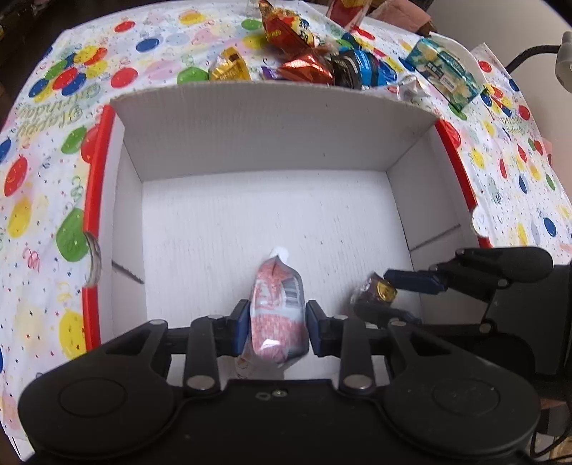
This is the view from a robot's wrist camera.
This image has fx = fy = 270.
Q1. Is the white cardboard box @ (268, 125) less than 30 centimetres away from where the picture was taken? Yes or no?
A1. Yes.

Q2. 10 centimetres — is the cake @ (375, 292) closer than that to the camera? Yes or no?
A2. No.

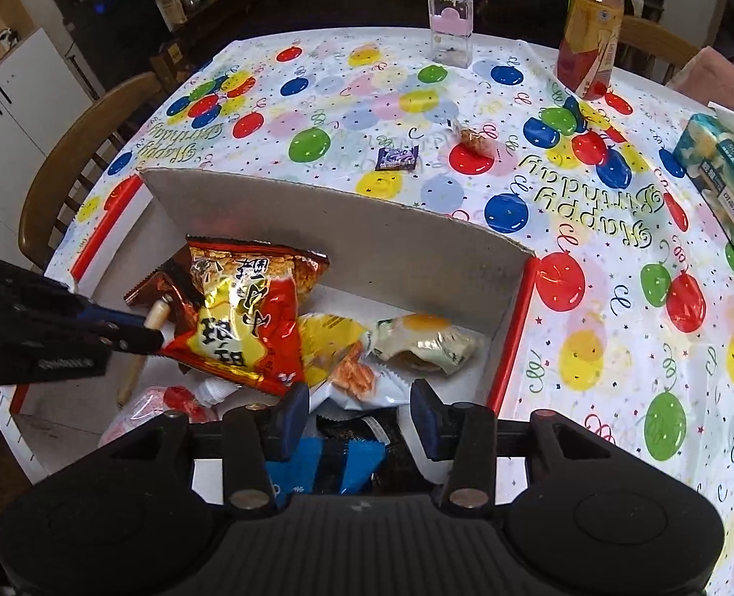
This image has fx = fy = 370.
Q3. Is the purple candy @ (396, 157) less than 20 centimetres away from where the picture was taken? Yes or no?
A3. No.

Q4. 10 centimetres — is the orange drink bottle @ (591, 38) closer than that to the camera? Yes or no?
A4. No.

